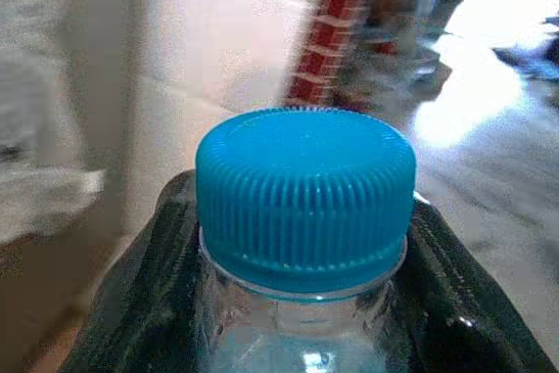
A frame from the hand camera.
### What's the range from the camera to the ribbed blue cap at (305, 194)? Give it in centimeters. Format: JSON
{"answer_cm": 5.6}

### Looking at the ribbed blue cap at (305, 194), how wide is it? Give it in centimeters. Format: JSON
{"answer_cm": 3.3}

